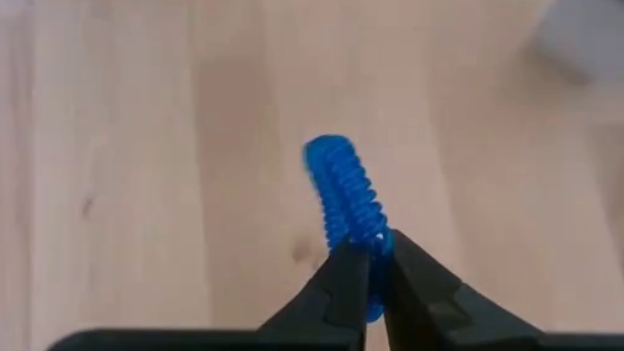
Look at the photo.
Q: What's the distance to the blue spring keychain at (345,195) from the camera position (cm)?
A: Close to 10.4 centimetres.
Q: So is the spot at pixel (386,95) further from the camera than 10 centimetres, would you say? Write 1 for yes and 0 for no.
A: 1
Q: How far back from the lens is the spot at pixel (67,104) (cm)?
A: Approximately 24.7 centimetres.
